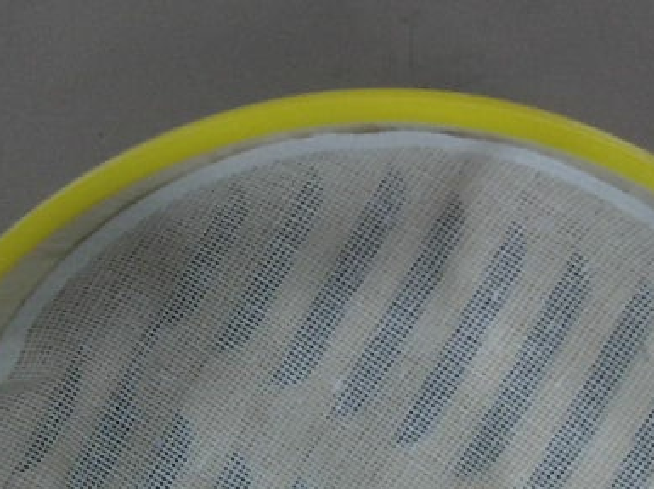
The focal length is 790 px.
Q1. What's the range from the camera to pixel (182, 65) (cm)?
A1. ~21.5 centimeters.

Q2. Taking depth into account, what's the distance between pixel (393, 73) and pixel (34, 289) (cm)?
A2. ~10.2 centimeters.

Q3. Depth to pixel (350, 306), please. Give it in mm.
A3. ~183 millimeters.

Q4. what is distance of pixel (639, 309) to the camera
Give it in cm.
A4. ~17.2 centimeters.

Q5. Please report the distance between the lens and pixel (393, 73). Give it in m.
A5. ~0.208 meters.

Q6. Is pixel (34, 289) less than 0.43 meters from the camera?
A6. Yes.

